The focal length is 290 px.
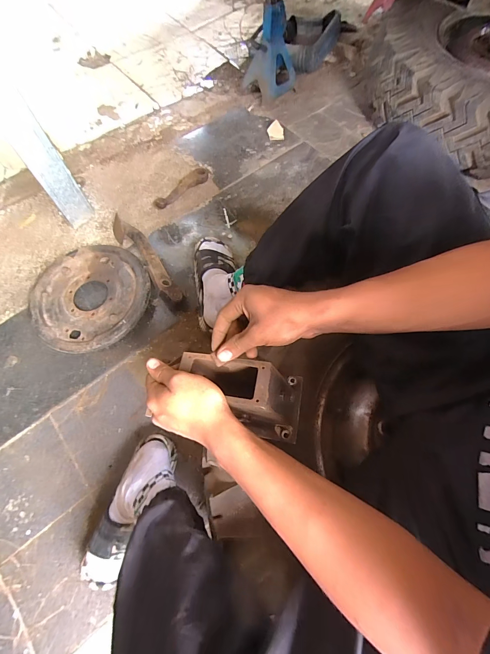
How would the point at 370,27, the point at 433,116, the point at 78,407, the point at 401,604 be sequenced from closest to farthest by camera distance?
the point at 401,604 < the point at 78,407 < the point at 433,116 < the point at 370,27

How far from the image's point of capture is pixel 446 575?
0.227m

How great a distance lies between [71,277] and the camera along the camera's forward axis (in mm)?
740

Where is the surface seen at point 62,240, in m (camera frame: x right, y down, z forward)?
(-0.508, -0.241, 0.802)

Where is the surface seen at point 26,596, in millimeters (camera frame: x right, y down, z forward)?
(-387, 478, 510)

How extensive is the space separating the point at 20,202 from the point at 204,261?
61.5 centimetres

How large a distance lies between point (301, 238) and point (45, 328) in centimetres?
61.1

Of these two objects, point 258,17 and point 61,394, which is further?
point 258,17

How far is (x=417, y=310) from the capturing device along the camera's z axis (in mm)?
300

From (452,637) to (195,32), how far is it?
1757 mm

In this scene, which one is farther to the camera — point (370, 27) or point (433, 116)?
point (370, 27)

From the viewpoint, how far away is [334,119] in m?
1.004

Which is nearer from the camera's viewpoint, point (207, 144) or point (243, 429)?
point (243, 429)

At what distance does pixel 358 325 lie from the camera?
0.314 m

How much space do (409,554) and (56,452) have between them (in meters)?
0.647

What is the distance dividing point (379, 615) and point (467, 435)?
0.634 ft

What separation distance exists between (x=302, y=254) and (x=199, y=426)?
1.129 feet

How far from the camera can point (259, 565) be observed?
38.3 centimetres

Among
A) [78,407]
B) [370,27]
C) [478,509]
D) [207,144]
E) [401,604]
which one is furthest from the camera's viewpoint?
[370,27]

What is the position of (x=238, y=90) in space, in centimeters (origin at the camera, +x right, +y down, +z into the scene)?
(-2.6, -86.9, 105.7)

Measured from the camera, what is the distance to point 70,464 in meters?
0.595

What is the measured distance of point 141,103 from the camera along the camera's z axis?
39.64 inches

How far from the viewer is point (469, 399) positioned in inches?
12.90
